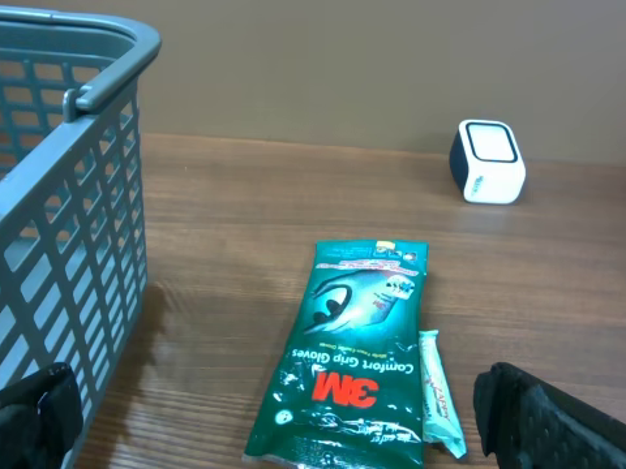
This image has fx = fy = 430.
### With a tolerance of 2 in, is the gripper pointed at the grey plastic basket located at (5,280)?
no

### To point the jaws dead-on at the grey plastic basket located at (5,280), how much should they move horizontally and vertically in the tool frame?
The gripper should go 13.0 cm left and 3.3 cm down.

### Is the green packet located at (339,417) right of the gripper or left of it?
Confirmed: right.

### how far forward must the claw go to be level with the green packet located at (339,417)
I'd say 17.9 cm.

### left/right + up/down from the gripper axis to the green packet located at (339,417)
The alignment correction needed for the green packet located at (339,417) in the tool frame is 4.6 cm right and 21.9 cm down.

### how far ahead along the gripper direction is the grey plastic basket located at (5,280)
Around 9.6 cm to go.

